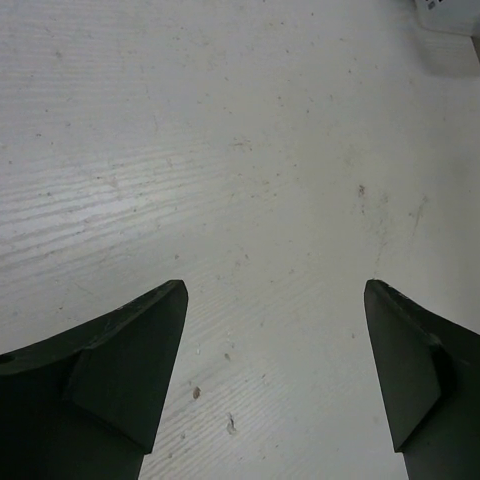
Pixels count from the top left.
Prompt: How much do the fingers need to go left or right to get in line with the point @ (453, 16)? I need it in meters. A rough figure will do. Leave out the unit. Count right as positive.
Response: 0.19

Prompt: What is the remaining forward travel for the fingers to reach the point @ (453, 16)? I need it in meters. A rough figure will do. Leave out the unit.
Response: 0.38

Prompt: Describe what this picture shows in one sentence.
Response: Two dark gripper fingers hang over a scuffed, pale surface with small marks and faint ridges, and part of a light-coloured object shows in the top right corner.

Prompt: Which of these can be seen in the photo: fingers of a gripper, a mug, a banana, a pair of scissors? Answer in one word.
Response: Fingers

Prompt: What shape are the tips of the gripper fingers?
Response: Tapered and angular

